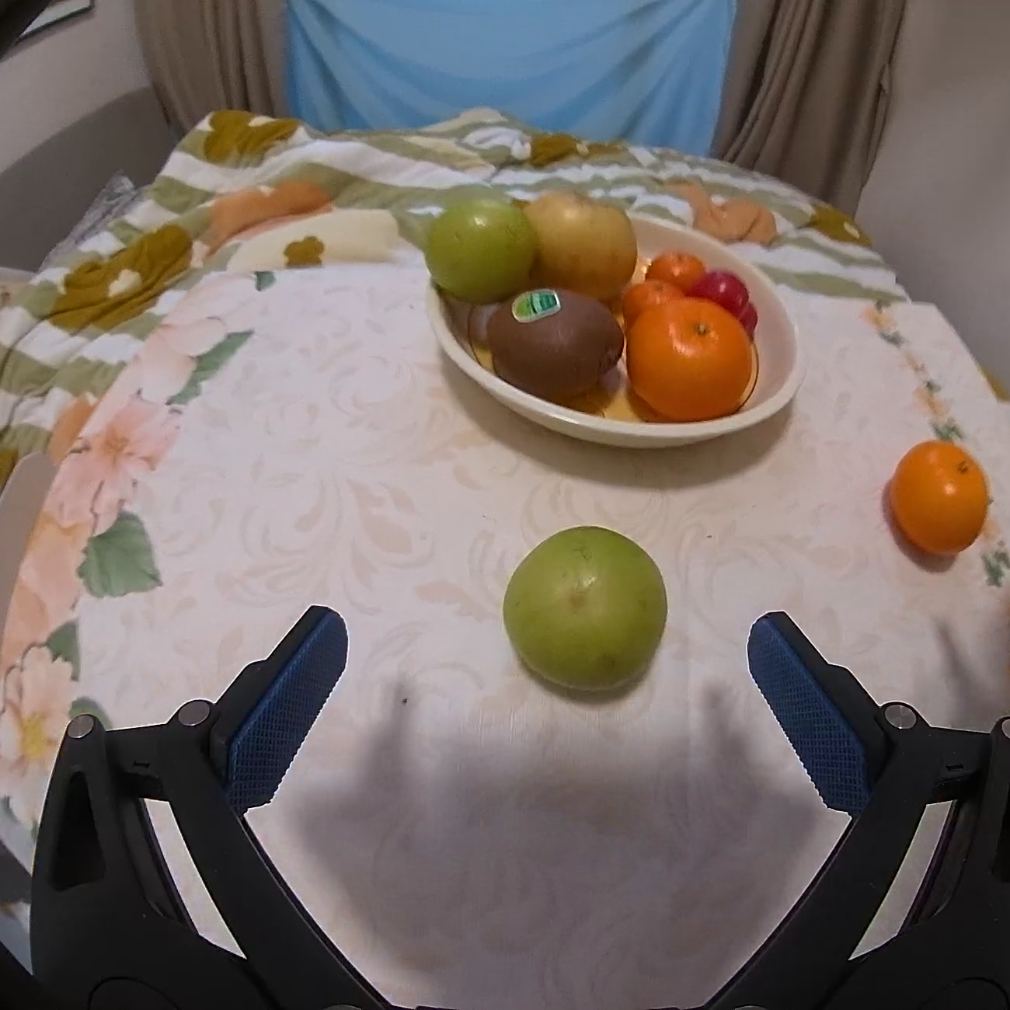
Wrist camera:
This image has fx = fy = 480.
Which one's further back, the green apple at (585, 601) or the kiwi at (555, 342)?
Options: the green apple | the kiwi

the kiwi

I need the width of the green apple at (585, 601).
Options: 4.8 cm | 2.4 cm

4.8 cm

